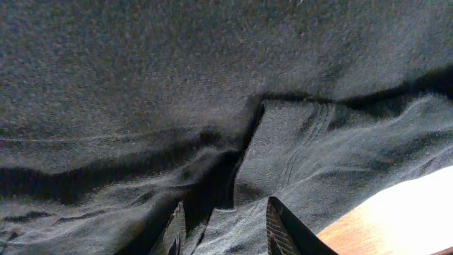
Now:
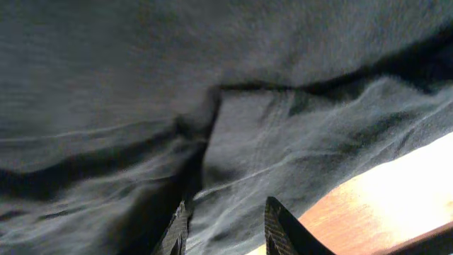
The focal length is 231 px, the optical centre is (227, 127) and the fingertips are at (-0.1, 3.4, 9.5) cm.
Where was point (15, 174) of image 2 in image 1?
[42, 174]
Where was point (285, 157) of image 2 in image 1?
[314, 173]
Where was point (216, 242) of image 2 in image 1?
[232, 253]
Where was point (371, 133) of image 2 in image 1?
[404, 151]
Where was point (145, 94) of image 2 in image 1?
[182, 99]
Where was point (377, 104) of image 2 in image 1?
[415, 122]
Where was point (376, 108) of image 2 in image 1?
[413, 126]
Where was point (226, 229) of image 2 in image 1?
[244, 242]
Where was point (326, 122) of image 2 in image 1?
[359, 138]
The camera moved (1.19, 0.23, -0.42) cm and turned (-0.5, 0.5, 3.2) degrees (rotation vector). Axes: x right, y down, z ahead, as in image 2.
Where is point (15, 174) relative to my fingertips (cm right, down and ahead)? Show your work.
Match in image 1: (42, 174)
Lens distortion: small
Corrected for the turn = (42, 174) rotated by (0.5, -0.5, -3.2) degrees = (42, 183)
Shift in x = 42 − 15 = 27 px
Pixels from centre = 42 − 227 = -185 px
Depth = (focal length × move right − pixels from centre × move ahead) ÷ shift = (231 × 1.19 − (-185) × (-0.42)) ÷ 27 = (274.89 − 77.7) ÷ 27 = 197.19 ÷ 27 = 7.3 cm
Right of the camera = (x − centre x) × depth ÷ focal length = (15 − 227) × 7.3 ÷ 231 = -6.7 cm
Down from the camera = (y − centre y) × depth ÷ focal length = (174 − 127) × 7.3 ÷ 231 = 1.5 cm
Offset = (right, down, depth) − fingertips = (-6.7, 1.5, 7.3) − (-0.1, 3.4, 9.5) = (-6.6, -1.9, -2.2) cm
Between the fingers? no
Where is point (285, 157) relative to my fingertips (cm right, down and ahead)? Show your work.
Match in image 1: (314, 173)
Lens distortion: small
Corrected for the turn = (314, 173) rotated by (0.5, -0.5, -3.2) degrees = (314, 166)
Shift in x = 314 − 285 = 29 px
Pixels from centre = 314 − 227 = 87 px
Depth = (focal length × move right − pixels from centre × move ahead) ÷ shift = (231 × 1.19 − 87 × (-0.42)) ÷ 29 = (274.89 − (-36.54)) ÷ 29 = 311.43 ÷ 29 = 10.7 cm
Right of the camera = (x − centre x) × depth ÷ focal length = (285 − 227) × 10.7 ÷ 231 = 2.7 cm
Down from the camera = (y − centre y) × depth ÷ focal length = (157 − 127) × 10.7 ÷ 231 = 1.4 cm
Offset = (right, down, depth) − fingertips = (2.7, 1.4, 10.7) − (-0.1, 3.4, 9.5) = (2.8, -2.0, 1.2) cm
Between the fingers? no
